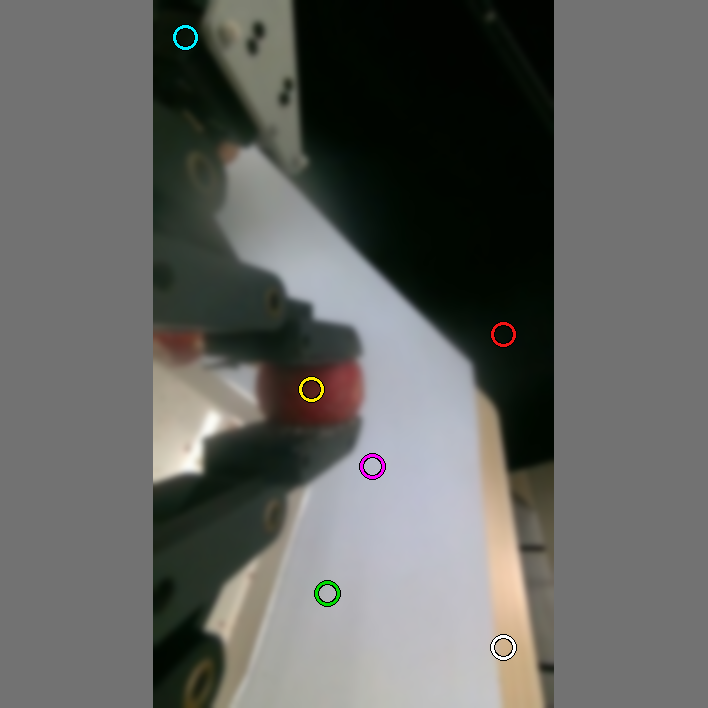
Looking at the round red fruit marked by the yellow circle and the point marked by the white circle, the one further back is the point marked by the white circle.
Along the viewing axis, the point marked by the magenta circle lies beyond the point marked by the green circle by 8.7 cm.
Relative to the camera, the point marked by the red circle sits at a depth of 103.6 cm.
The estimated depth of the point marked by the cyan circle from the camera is 12.3 cm.
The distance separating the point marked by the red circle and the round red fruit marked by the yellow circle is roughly 104.2 cm.
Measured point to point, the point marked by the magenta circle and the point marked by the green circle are 10.6 cm apart.
